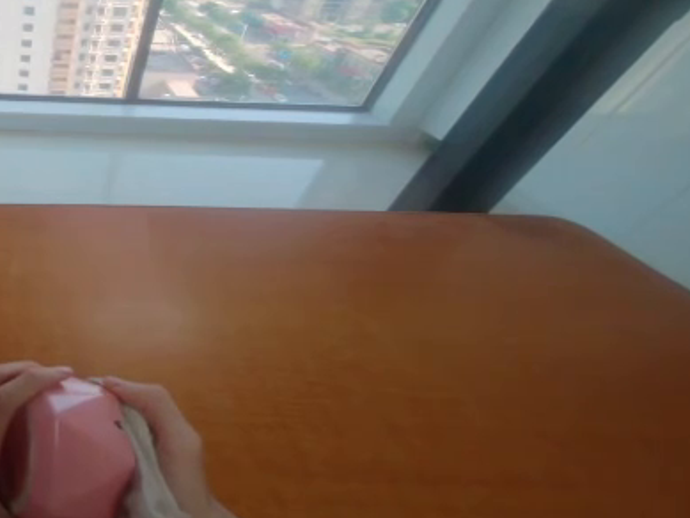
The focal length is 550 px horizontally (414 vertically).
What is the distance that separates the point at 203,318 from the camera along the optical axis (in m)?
0.562

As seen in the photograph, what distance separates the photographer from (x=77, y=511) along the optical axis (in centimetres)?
30.5

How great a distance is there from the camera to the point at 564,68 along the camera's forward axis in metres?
0.913

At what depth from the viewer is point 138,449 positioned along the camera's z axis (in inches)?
13.20

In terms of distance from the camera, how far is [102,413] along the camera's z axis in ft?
1.087
